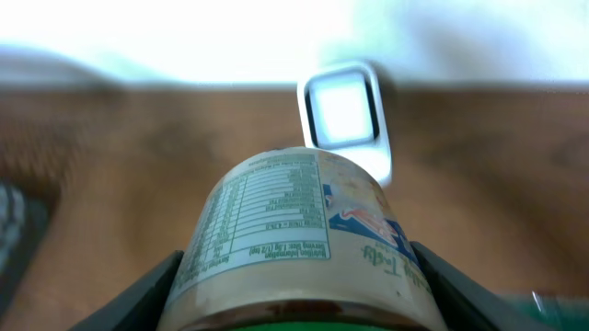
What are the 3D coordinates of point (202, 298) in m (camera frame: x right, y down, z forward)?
(-0.018, 0.028, 0.061)

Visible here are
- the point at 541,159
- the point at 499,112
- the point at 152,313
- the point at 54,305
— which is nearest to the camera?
the point at 152,313

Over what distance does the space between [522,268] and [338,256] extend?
0.346m

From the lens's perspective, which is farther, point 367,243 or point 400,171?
point 400,171

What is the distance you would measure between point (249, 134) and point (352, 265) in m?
0.388

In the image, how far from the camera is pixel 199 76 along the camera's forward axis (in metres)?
0.458

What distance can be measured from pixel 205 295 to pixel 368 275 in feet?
0.111

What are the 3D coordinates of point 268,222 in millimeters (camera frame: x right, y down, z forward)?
(-6, 14, 71)

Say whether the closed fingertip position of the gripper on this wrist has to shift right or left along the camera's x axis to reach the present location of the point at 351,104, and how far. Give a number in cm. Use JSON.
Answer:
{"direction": "right", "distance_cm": 6.5}

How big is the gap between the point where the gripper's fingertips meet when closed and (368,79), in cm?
27.9

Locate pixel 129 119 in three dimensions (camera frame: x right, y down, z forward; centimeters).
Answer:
(-27.4, -7.6, 50.2)

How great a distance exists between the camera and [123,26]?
0.367m

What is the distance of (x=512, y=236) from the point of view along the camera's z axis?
1.046 ft

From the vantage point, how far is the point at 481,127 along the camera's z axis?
366mm

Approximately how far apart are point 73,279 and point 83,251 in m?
0.039

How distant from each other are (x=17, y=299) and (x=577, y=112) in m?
0.778

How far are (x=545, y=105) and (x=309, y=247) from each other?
431 mm

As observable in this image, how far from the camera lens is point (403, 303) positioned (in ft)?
0.195

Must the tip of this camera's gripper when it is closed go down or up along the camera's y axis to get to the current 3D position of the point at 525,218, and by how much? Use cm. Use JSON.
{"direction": "down", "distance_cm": 2.4}

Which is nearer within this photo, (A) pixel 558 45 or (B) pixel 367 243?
(B) pixel 367 243

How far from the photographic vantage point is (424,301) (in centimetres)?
6.4

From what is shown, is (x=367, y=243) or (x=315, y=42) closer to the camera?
(x=367, y=243)

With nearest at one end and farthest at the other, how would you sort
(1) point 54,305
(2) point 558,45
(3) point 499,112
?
(2) point 558,45 → (3) point 499,112 → (1) point 54,305

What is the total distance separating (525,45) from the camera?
304mm

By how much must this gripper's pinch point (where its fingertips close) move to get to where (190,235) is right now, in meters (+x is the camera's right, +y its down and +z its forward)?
(-0.138, 0.063, 0.309)

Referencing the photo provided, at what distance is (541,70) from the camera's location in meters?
0.336

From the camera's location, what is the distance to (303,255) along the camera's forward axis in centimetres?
6.3
